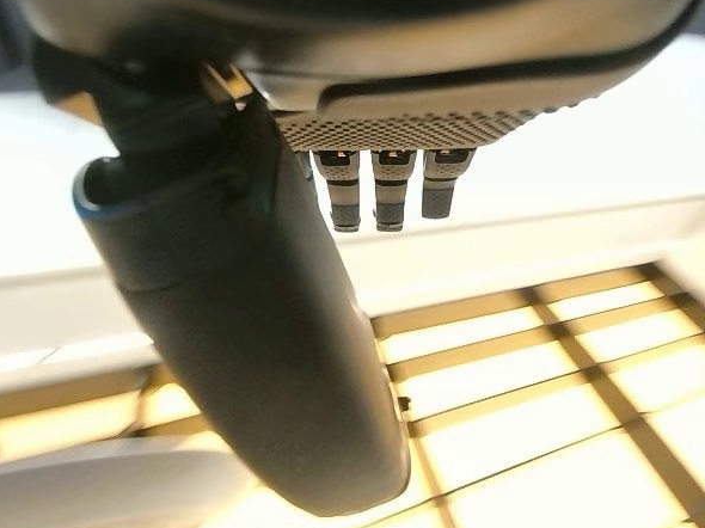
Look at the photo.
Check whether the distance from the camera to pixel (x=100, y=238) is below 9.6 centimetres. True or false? true
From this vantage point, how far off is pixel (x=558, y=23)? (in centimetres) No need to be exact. around 4 centimetres
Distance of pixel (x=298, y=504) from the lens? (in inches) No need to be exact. around 3 inches
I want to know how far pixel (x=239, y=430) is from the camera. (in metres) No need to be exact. around 0.06 metres
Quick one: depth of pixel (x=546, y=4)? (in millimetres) around 42 millimetres
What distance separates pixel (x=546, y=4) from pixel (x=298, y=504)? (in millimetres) around 95 millimetres
